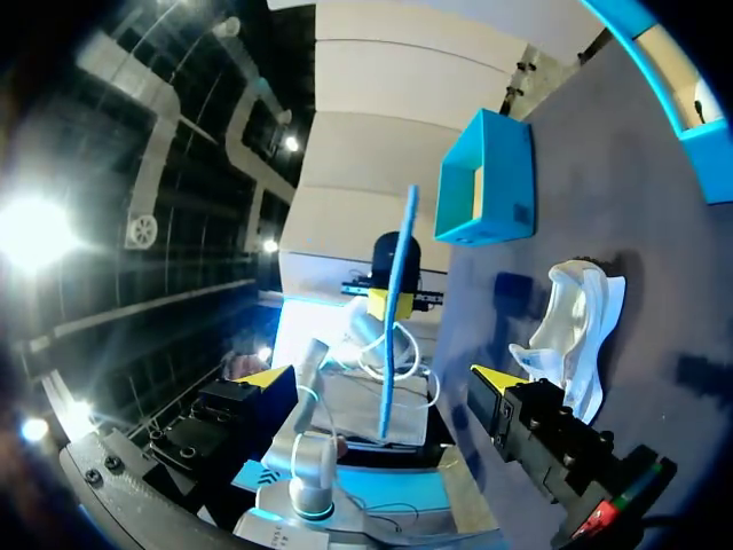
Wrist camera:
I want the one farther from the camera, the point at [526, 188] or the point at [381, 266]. point at [526, 188]
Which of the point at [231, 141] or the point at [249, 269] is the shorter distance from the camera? point at [231, 141]
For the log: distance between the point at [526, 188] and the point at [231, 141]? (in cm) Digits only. 472
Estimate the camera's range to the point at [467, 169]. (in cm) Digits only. 79
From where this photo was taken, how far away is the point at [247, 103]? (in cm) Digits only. 303
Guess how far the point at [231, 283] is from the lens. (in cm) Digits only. 437
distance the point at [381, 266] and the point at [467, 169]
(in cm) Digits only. 67
